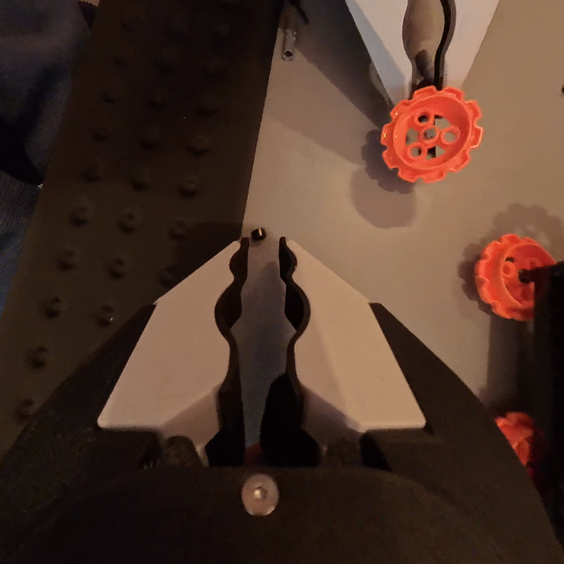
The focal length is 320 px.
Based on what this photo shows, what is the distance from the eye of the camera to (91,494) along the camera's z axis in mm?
49

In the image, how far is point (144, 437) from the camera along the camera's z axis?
6.0cm

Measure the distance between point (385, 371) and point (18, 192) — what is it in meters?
0.201

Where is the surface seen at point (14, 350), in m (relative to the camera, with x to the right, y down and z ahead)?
(-0.114, 0.029, 0.131)

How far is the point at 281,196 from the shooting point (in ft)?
0.559

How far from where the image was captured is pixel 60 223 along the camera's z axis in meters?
0.141

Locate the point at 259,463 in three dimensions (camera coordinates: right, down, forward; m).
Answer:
(-0.011, 0.082, 0.148)

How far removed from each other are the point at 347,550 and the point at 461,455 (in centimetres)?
2.9

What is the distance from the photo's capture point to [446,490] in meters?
0.056

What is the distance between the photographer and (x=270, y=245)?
0.544 ft

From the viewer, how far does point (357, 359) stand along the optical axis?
79 mm

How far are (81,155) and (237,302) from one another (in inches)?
4.43

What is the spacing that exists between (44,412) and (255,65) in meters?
0.177

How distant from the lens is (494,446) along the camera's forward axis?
0.208 feet

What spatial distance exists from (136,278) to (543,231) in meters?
0.205

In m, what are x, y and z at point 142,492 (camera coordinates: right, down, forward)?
(-0.022, 0.032, 0.049)

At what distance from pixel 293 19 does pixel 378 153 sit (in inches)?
3.69

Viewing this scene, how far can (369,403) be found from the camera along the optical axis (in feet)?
0.227
